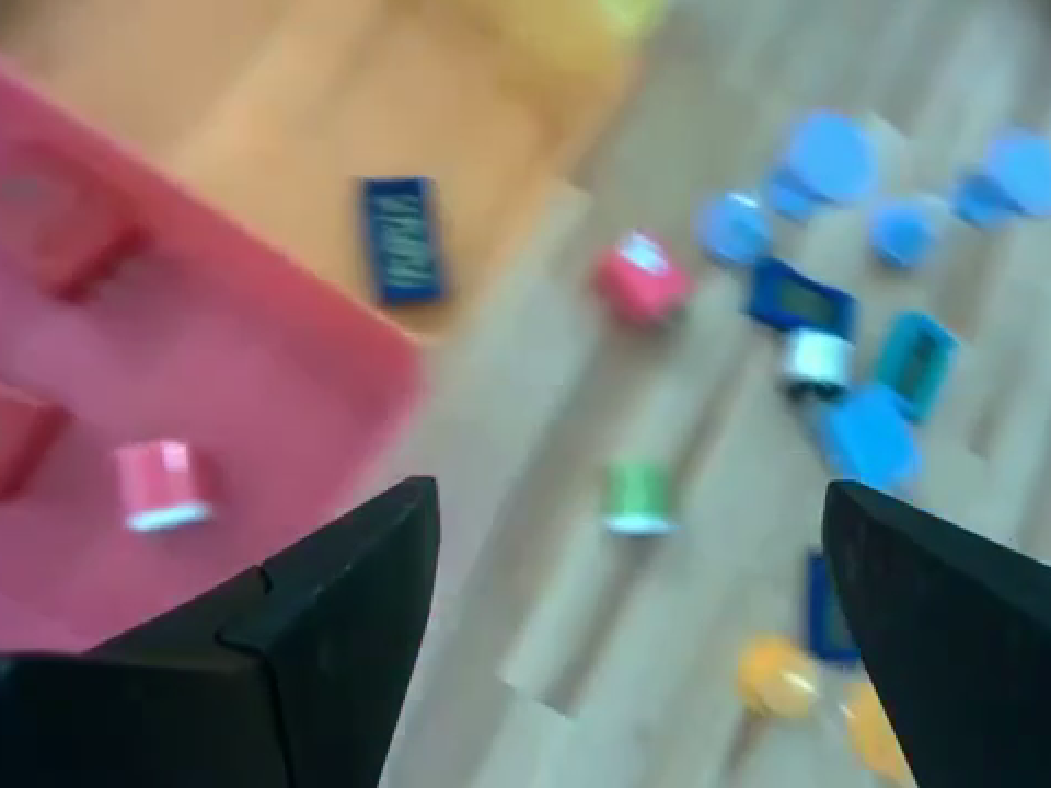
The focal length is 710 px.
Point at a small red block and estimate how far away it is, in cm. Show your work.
Location: (160, 467)
Opposite edges: (155, 440), (170, 529)
Span in pixels = √((170 − 155)² + (529 − 440)²) = 90 px
Real span ≈ 3.8 cm
Distance from the camera = focal length × real span ÷ span in pixels = 710 × 3.8 ÷ 90 = 30.0 cm
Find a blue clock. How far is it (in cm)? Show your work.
Location: (920, 346)
Opposite edges: (882, 351), (944, 379)
Span in pixels = √((944 − 882)² + (379 − 351)²) = 68 px
Real span ≈ 4.4 cm
Distance from the camera = focal length × real span ÷ span in pixels = 710 × 4.4 ÷ 68 = 45.9 cm
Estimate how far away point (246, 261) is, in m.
0.317
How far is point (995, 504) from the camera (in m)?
0.458
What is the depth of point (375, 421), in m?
0.352
